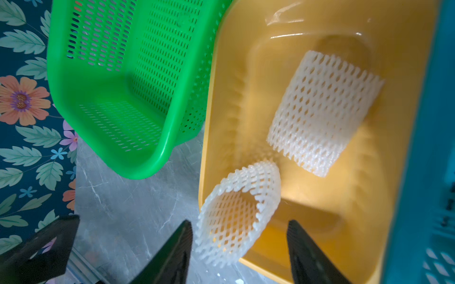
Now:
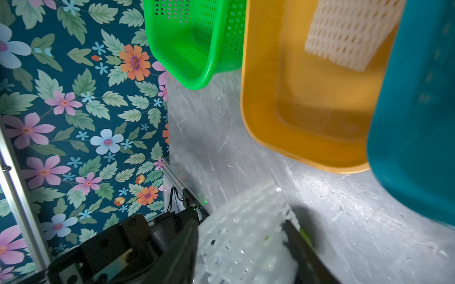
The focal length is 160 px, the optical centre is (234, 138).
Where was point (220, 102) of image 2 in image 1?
[163, 170]
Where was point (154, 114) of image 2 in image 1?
[50, 171]
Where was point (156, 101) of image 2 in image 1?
[55, 152]
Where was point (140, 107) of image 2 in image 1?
[22, 164]
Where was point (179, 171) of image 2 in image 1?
[88, 253]
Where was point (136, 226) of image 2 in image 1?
moved
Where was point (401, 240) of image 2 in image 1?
out of view
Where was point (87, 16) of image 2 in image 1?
out of view
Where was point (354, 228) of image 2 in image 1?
out of view
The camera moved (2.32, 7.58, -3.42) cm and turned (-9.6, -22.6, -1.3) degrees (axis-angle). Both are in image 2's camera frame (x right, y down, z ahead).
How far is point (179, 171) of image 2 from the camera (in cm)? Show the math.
Same point in image 1: (88, 253)
Lens distortion: small, but non-square pixels can throw off triangulation
Estimated depth ~ 57.3 cm
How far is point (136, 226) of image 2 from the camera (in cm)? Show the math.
Same point in image 1: it moved, so can't triangulate
Estimated depth ~ 17.3 cm
